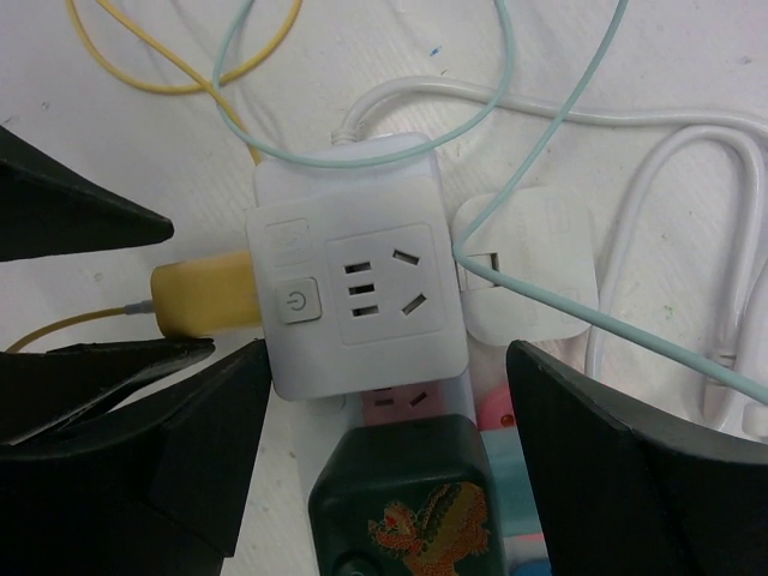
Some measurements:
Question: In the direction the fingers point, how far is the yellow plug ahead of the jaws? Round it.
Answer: Roughly 2 centimeters.

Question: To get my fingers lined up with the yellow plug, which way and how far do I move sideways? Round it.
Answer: Left 6 centimeters.

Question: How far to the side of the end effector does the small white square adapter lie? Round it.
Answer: Left 1 centimeter.

